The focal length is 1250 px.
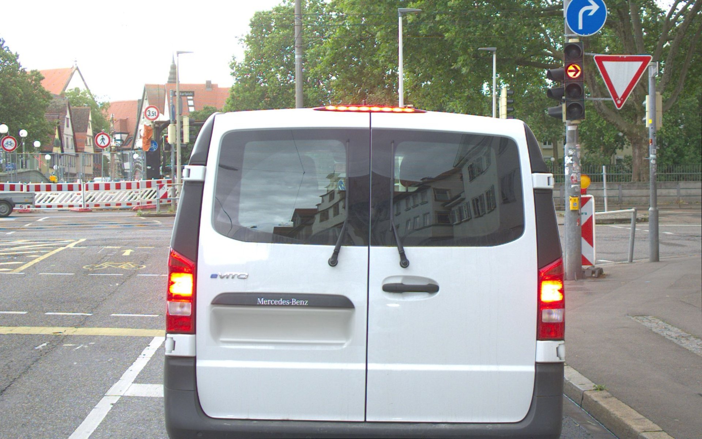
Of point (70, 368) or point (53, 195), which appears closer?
point (70, 368)

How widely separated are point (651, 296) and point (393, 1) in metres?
32.5

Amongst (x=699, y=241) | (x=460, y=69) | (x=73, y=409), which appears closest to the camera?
(x=73, y=409)

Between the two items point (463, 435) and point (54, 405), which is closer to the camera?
point (463, 435)

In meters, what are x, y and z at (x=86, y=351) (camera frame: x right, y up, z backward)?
(-2.29, -1.18, -10.90)

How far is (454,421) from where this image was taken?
18.0 feet

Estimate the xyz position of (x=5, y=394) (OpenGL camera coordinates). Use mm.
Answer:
(-2459, -1275, -8974)

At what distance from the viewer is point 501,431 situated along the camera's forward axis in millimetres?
5486

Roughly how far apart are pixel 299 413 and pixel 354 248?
29.7 inches

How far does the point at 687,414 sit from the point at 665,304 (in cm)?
690

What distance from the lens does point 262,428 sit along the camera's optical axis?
5.45 meters

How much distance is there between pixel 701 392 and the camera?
886 cm

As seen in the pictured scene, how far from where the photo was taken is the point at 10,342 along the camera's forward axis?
11.3m

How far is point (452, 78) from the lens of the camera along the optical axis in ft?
172

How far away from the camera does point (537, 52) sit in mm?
49127

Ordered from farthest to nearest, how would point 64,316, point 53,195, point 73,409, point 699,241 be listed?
1. point 53,195
2. point 699,241
3. point 64,316
4. point 73,409

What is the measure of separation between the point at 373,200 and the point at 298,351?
28.8 inches

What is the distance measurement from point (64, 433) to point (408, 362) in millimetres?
2962

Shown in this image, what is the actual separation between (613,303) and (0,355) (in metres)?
7.47

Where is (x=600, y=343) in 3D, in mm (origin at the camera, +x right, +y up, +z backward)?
(2260, -1146, -11239)

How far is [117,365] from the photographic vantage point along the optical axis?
10237mm

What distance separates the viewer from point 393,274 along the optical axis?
17.8 feet
